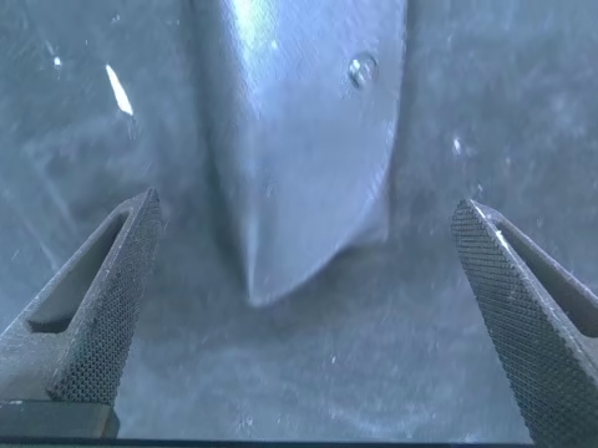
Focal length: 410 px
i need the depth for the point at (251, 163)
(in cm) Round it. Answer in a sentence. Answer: The point at (251, 163) sits about 14 centimetres away.
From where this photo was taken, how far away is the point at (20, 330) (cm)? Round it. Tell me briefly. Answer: Depth: 8 centimetres.
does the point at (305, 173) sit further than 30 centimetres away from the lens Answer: No
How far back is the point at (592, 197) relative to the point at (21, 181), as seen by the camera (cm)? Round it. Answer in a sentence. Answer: I'd say 4 centimetres.
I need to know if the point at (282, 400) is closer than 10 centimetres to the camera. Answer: No
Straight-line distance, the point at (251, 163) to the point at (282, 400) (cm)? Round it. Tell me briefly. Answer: Estimated: 17 centimetres.
